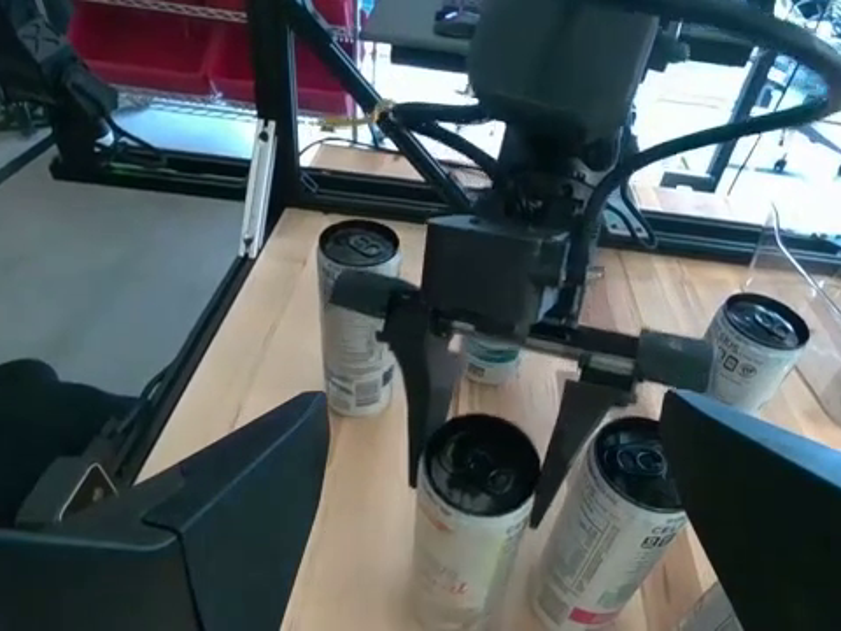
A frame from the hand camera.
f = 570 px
1. I need the approach-axis distance from the fingertips to the soda can at 759,333.
Looks like 23.6 cm.
2. Give me the side offset to the soda can at 759,333, measured from the fingertips.
Just about 18.6 cm right.
